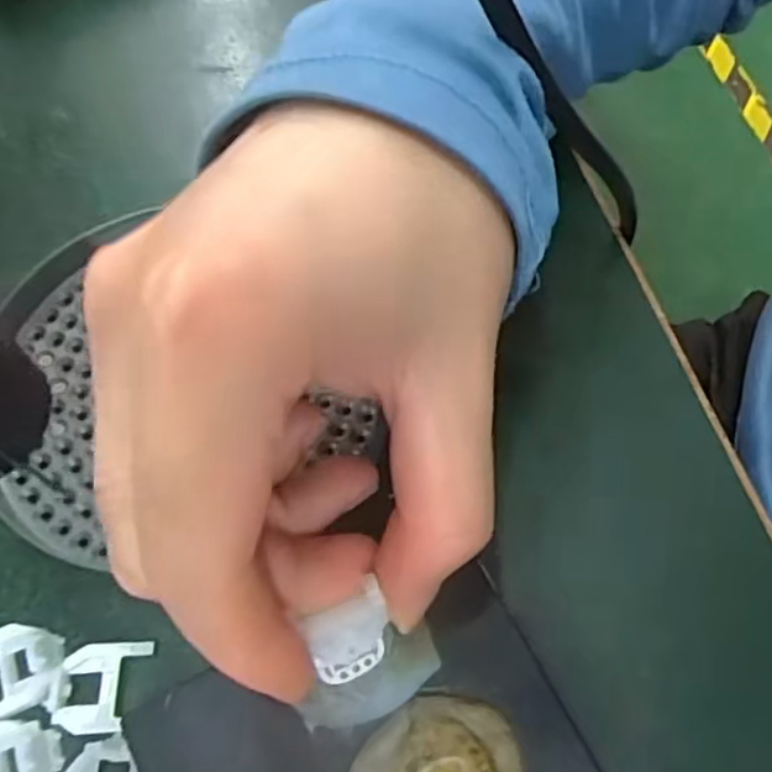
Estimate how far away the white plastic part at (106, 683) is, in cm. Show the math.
Edges: (50, 723), (153, 643)
Physical size ≈ 3.3 cm
Apparent size = √((153 − 50)² + (723 − 643)²) = 130 px
Focal length ≈ 770 px
Distance = focal length × physical size / apparent size = 770 × 3.3 / 130 = 19.5 cm
